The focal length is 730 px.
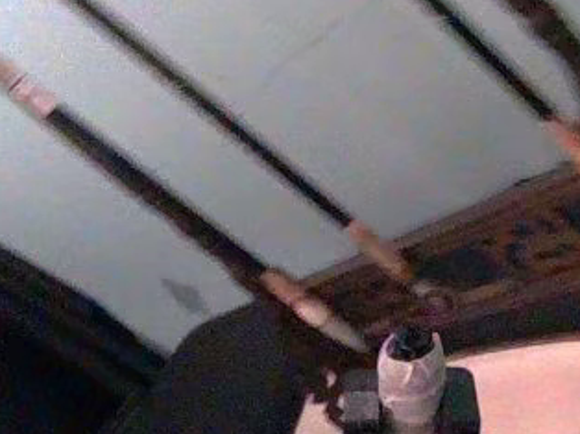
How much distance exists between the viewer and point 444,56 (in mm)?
460

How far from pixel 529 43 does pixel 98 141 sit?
254mm

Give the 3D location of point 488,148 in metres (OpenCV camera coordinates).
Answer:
(0.142, -0.049, 0.507)

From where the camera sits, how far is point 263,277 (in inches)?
15.85

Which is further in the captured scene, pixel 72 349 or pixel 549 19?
pixel 72 349

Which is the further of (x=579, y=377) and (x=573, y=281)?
(x=579, y=377)

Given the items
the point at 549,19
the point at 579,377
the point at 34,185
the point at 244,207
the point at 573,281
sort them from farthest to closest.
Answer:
the point at 34,185 → the point at 244,207 → the point at 579,377 → the point at 573,281 → the point at 549,19

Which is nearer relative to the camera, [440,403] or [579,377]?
[440,403]

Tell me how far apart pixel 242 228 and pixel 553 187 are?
49.1 cm

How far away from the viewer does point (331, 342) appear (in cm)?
42.5

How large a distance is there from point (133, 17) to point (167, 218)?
22.7 cm

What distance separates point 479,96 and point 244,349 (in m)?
0.405

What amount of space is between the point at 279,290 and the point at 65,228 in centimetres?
57.8

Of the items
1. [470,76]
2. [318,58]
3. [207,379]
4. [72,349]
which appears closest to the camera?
[470,76]

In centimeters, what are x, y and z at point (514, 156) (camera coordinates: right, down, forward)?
(15.9, -4.3, 50.1)

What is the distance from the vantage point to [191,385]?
33.33 inches

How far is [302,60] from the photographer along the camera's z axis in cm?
52.1

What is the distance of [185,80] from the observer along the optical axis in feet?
1.017

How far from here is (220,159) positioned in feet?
2.181

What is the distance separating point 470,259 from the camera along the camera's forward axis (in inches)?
13.22

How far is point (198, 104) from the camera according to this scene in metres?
0.314

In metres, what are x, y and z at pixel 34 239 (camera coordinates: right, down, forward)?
(-0.326, 0.026, 0.984)

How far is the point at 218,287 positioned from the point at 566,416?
56.9 centimetres
